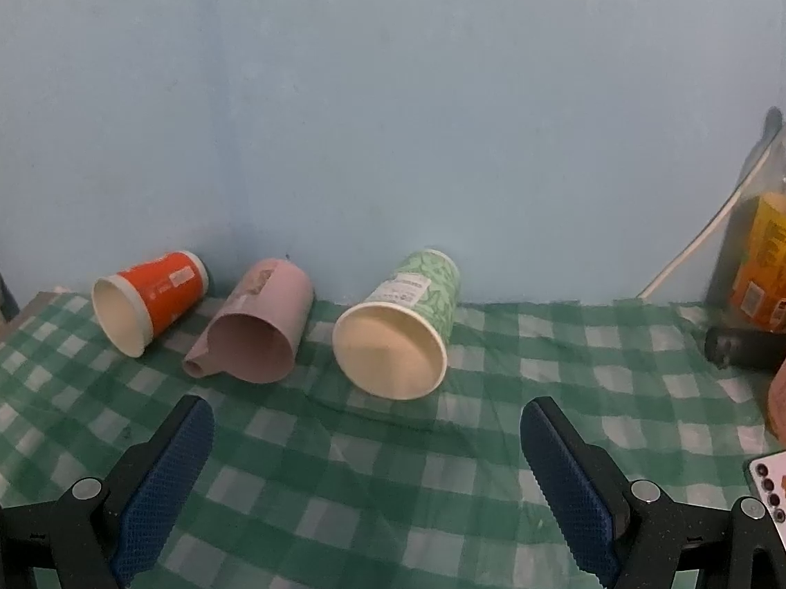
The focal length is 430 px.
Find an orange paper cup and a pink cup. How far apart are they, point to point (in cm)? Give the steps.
Orange paper cup: at (141, 300), depth ≈ 35.4 cm
Pink cup: at (252, 337), depth ≈ 36.5 cm
Difference across the image ≈ 11.2 cm
Depth difference = 36.5 - 35.4 = 1.1 cm
Distance = √(difference across the image² + depth difference²) = √(11.2² + 1.1²) = 11.3 cm
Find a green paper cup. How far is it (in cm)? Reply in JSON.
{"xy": [391, 341], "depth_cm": 36.9}
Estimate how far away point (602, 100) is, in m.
0.301
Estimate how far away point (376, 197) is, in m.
0.384
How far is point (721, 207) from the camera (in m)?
0.323
